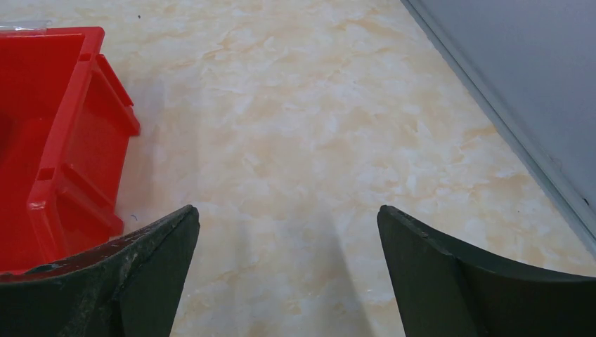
Input: Say the depth of the point at (578,252).
[A] 3.9 in
[B] 17.8 in
[C] 8.3 in
Output: C
Input: What depth does the camera see the point at (226,193) at?
[A] 9.1 in
[B] 6.1 in
Output: A
Input: need distance the point at (70,92) to the point at (499,112)
[A] 13.2 in
[B] 27.7 in
Output: A
Input: If I'm looking through this camera, how far away is the point at (70,92)?
[A] 14.0 in
[B] 7.0 in
Output: B
Input: What distance is there between the point at (226,193) and the point at (140,267)?
[A] 5.5 in
[B] 2.4 in
[C] 3.6 in
[D] 1.5 in
Output: A
Input: Which would the camera see as farther away: the point at (499,112) or the point at (140,267)?
[A] the point at (499,112)
[B] the point at (140,267)
Output: A
